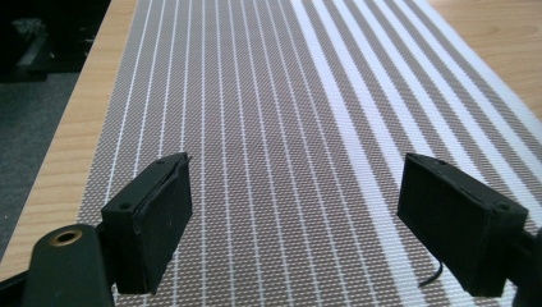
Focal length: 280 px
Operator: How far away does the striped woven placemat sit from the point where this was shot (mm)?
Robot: Approximately 188 millimeters
